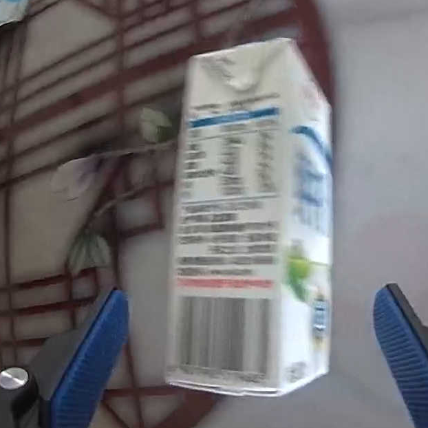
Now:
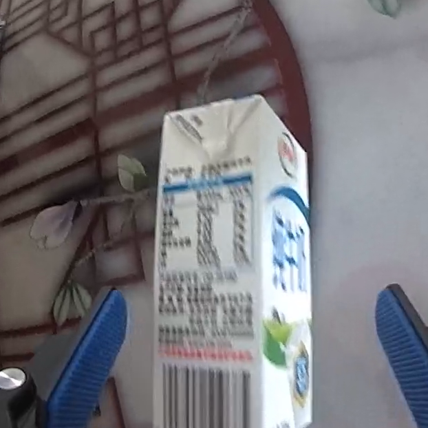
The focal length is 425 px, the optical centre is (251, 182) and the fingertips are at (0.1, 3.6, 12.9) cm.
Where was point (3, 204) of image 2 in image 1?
[24, 159]
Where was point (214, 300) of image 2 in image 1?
[237, 227]
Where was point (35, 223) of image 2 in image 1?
[56, 176]
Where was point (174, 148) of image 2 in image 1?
[201, 86]
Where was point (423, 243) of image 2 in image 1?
out of view
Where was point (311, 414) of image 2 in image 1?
[327, 364]
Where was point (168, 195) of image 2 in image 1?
[194, 129]
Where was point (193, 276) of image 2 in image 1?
[217, 205]
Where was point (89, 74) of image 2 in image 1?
[116, 35]
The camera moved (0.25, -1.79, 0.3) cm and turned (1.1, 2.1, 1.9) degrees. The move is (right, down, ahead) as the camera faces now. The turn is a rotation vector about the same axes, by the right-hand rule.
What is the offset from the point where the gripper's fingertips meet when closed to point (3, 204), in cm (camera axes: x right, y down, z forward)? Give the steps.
In image 1: (24, 159)
Lens distortion: too large to triangulate
Estimated depth ≈ 22.4 cm
Right of the camera ≈ -14.9 cm
Down from the camera ≈ 1.3 cm
Offset = (right, down, depth) - fingertips = (-14.9, 1.3, 22.4) - (0.1, 3.6, 12.9) = (-15.0, -2.3, 9.5) cm
If I closed now, would that point be between the fingertips? no
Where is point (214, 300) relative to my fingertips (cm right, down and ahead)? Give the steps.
In image 1: (237, 227)
Lens distortion: small
Corrected for the turn = (237, 227) rotated by (-1.1, -2.1, -1.9) degrees = (223, 236)
Shift in y = 236 - 300 = -64 px
Pixels from centre = 236 - 182 = 54 px
Depth = (focal length × move down - pixels from centre × move ahead) / shift = (425 × (-1.79) - 54 × 0.3) / (-64) = (-760.75 - 16.2) / (-64) = -776.95 / (-64) = 12.1 cm
Right of the camera = (x - centre x) × depth / focal length = (214 - 251) × 12.1 / 425 = -1.1 cm
Down from the camera = (y - centre y) × depth / focal length = (300 - 182) × 12.1 / 425 = 3.4 cm
Offset = (right, down, depth) - fingertips = (-1.1, 3.4, 12.1) - (0.1, 3.6, 12.9) = (-1.2, -0.2, -0.8) cm
If I closed now, would that point be between the fingertips? yes
